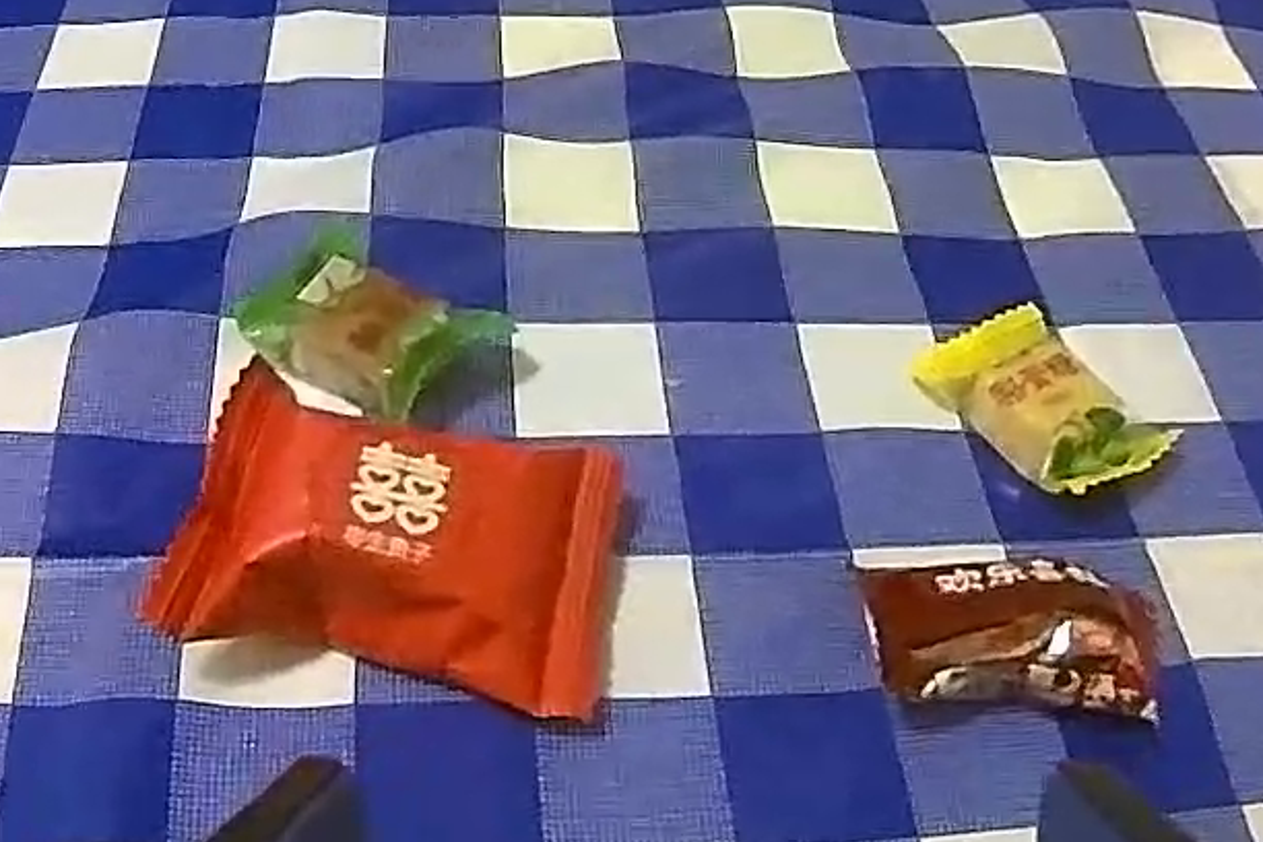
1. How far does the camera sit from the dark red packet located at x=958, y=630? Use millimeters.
237 mm
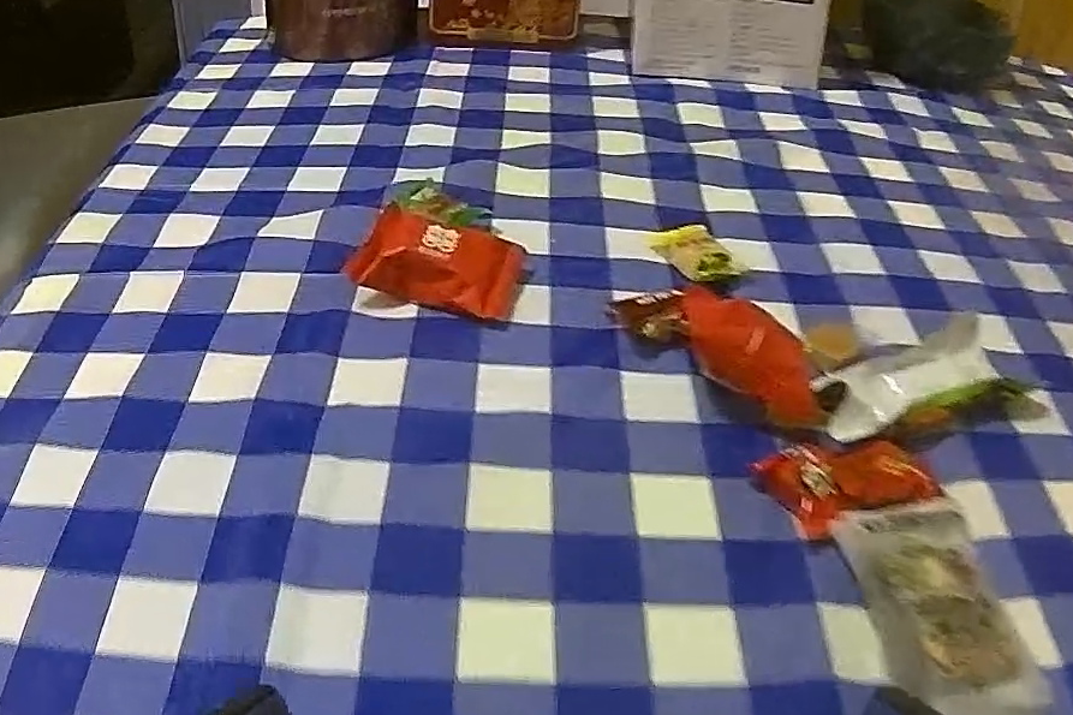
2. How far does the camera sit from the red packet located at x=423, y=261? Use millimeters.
353 mm
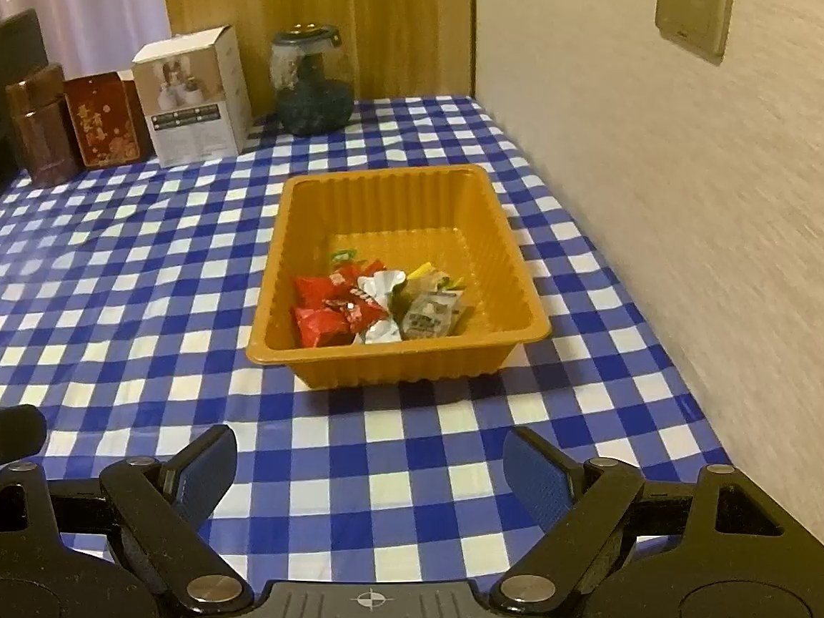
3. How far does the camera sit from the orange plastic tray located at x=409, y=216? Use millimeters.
576 mm
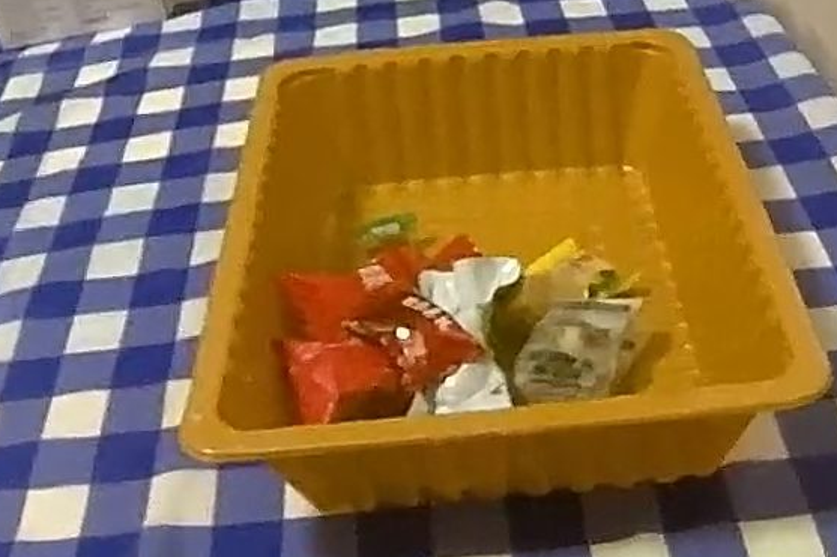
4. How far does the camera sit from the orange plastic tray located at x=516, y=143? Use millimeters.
566 mm
